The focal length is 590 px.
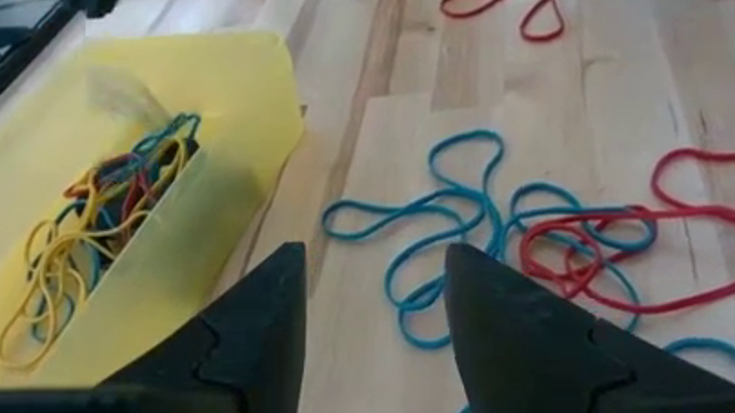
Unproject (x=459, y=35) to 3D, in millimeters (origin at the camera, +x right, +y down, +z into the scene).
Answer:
(64, -120, 411)

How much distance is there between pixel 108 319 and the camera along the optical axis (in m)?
0.248

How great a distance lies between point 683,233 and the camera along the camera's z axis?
264mm

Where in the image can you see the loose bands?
[537, 222]

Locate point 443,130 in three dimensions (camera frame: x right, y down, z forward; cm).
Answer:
(4.4, -4.5, 34.9)

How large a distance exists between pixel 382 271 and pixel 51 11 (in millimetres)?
565

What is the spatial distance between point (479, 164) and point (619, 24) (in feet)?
0.469

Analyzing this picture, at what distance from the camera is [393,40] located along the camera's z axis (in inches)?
16.88

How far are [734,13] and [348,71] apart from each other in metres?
0.238

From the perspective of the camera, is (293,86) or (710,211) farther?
(293,86)

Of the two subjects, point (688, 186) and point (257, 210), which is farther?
point (257, 210)

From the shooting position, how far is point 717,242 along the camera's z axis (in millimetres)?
258

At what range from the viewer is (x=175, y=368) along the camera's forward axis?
2.42 inches

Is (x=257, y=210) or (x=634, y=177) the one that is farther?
(x=257, y=210)

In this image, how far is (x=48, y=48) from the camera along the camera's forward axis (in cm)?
60.7

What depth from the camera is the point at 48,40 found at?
0.618m

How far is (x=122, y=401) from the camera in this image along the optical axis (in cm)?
3.5

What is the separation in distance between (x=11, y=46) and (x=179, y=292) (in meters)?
0.469
